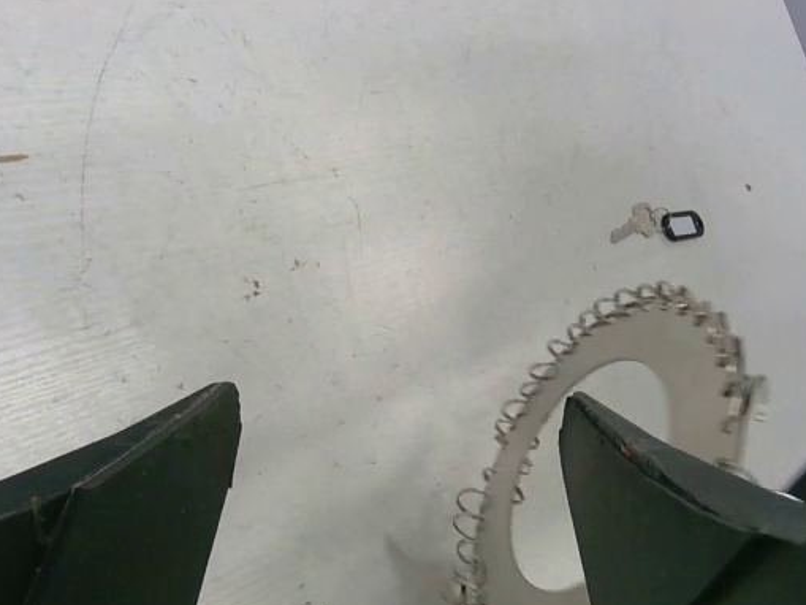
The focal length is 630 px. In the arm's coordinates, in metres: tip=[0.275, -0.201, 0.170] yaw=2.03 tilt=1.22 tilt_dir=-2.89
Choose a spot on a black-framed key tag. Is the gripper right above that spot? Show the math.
Black-framed key tag: at (680, 227)
Going straight down, the gripper lands at: (239, 449)
Gap right in the image ≈ 0.310 m
Gap up in the image ≈ 0.181 m
Image right, in the arm's axes = (cos(yaw), sin(yaw)) = (cos(2.03), sin(2.03)) = (-0.443, 0.896)
Image up, in the arm's axes = (-sin(yaw), cos(yaw)) = (-0.896, -0.443)
Move = gap right × image right + gap up × image up = 0.310 × (-0.443, 0.896) + 0.181 × (-0.896, -0.443) = (-0.300, 0.198) m
Goal = tip + move = (0.275, -0.201) + (-0.300, 0.198) = (-0.025, -0.003) m
Distance to move = √((-0.300)² + 0.198²) = 0.359 m
Lined up (within 0.02 m)? 0.359 ≥ 0.02, so no
